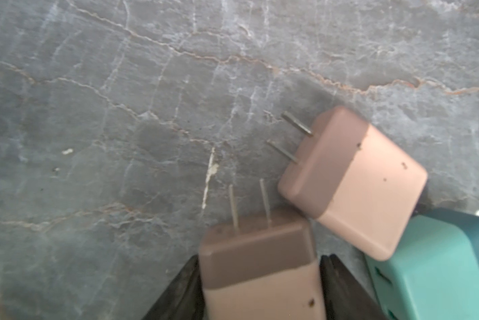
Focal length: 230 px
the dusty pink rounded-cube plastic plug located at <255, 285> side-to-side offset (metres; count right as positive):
-0.002
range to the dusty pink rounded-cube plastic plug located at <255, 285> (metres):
0.075
